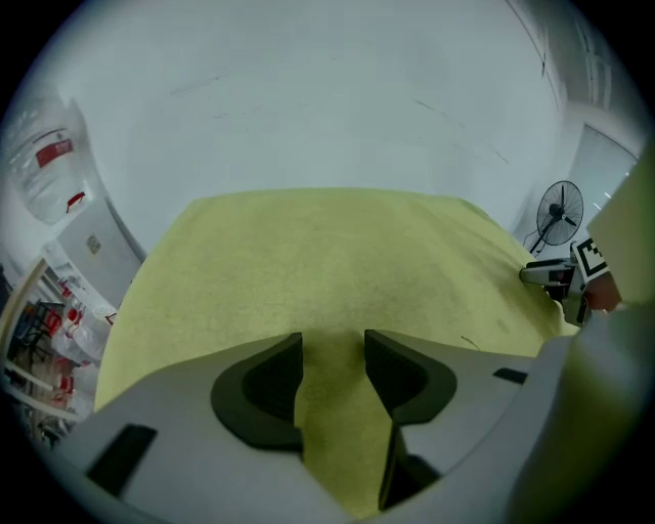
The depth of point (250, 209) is 245 mm.
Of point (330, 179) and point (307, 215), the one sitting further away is point (330, 179).
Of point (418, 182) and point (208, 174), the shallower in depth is point (208, 174).
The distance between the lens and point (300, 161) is 429 mm.
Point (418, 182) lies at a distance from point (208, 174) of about 789 mm.
